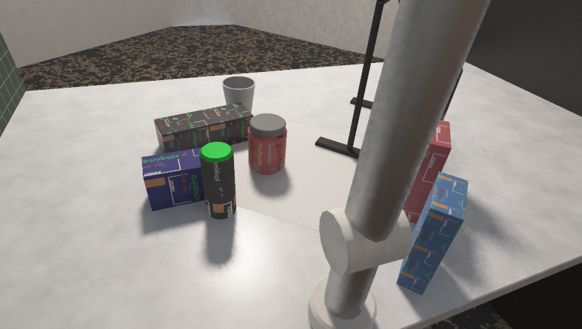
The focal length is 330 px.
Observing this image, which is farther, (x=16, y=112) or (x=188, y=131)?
(x=16, y=112)

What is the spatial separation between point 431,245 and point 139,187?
0.519m

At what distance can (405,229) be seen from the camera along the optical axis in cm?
33.0

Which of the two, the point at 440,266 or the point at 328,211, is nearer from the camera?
the point at 328,211

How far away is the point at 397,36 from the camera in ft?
0.697

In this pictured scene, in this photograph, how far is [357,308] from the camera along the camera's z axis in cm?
39.8

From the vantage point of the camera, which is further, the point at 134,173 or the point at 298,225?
the point at 134,173

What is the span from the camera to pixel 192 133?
0.690 meters

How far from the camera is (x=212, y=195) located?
21.16 inches

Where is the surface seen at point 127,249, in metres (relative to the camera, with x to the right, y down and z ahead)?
(-0.256, 0.134, 0.513)

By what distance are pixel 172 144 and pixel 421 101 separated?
56.8 cm

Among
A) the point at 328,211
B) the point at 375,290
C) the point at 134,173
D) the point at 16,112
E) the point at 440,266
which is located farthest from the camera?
the point at 16,112

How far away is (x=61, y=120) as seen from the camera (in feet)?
2.614

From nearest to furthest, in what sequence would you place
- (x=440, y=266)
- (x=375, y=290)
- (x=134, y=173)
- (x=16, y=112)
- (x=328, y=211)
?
(x=328, y=211), (x=375, y=290), (x=440, y=266), (x=134, y=173), (x=16, y=112)

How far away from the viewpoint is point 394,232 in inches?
12.84

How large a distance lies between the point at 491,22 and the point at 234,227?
49.34 inches

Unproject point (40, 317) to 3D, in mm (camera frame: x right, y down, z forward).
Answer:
(-323, 198, 422)

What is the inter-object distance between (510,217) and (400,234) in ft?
1.430

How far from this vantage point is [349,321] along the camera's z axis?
0.409 m

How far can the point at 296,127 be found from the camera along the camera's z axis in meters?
0.846

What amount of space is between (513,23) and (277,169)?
106.9 cm

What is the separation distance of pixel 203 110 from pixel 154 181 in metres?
0.255

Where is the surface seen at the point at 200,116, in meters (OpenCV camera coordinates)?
(-0.202, -0.106, 0.725)
